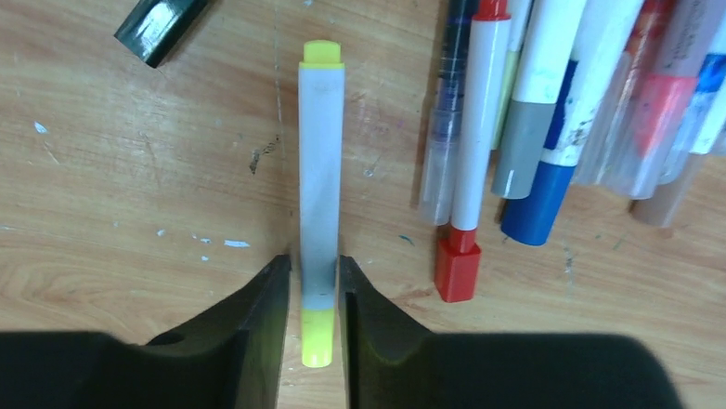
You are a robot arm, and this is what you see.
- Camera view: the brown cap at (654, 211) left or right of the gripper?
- Right, judging by the image.
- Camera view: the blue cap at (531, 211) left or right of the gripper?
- Right, judging by the image.
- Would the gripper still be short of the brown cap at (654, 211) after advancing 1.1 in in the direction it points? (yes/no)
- no
